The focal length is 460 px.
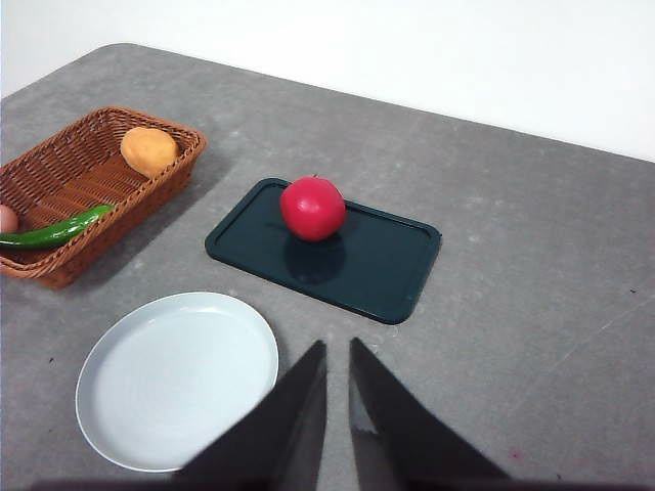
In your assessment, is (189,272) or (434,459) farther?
(189,272)

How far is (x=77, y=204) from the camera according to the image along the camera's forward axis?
61.4 centimetres

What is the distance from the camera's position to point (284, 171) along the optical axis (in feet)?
2.23

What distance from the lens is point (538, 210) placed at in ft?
2.06

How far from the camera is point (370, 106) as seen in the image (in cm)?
81.1

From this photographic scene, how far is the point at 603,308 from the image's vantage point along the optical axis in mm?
517

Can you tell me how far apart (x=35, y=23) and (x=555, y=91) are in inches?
41.90

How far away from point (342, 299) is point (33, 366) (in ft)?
1.04

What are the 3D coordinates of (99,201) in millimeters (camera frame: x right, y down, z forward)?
(-315, -58, 620)

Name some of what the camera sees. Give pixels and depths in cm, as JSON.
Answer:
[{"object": "tray", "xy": [379, 268], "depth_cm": 54.7}, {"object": "grey plate", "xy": [176, 380], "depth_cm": 44.5}, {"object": "tomato", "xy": [312, 208], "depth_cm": 52.8}]

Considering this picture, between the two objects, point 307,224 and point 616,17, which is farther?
point 616,17

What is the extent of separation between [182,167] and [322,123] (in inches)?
10.65

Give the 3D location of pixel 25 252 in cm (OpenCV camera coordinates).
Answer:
(-35.9, 0.9, 53.6)

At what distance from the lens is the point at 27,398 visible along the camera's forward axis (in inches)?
17.15

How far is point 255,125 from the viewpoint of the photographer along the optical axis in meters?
0.76

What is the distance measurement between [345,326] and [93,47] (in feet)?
2.93

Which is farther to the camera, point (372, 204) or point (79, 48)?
point (79, 48)

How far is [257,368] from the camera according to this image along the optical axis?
17.81 inches
